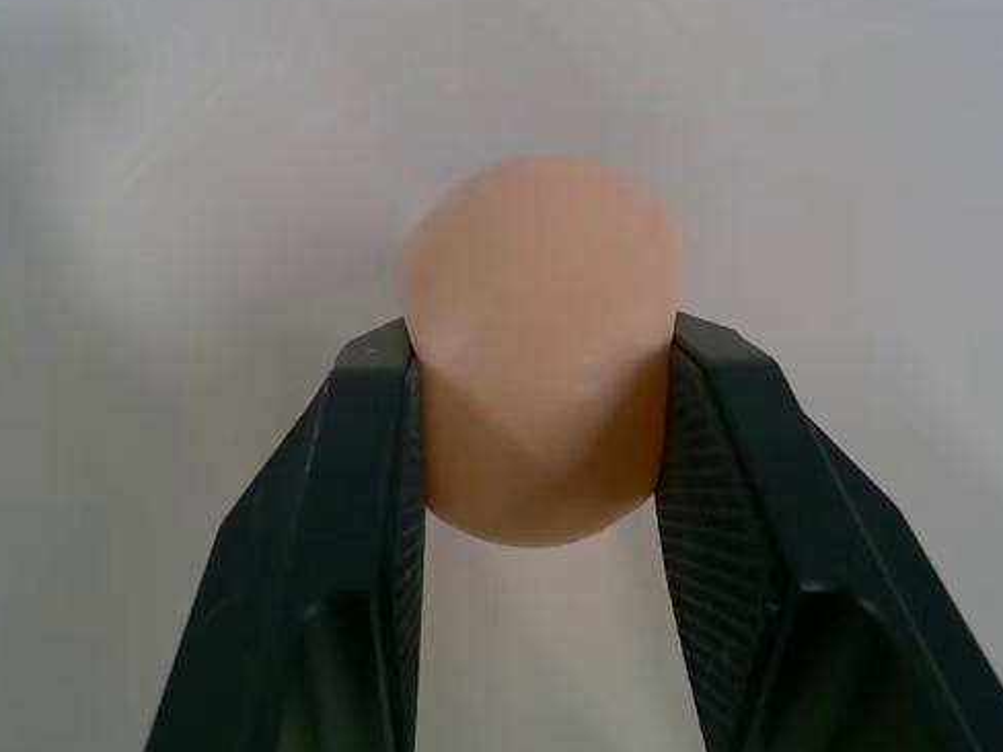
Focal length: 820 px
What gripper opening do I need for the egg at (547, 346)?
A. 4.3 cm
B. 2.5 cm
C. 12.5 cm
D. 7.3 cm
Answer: B
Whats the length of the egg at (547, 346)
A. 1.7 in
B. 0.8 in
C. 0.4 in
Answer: A
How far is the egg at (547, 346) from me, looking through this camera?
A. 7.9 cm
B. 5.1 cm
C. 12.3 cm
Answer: A
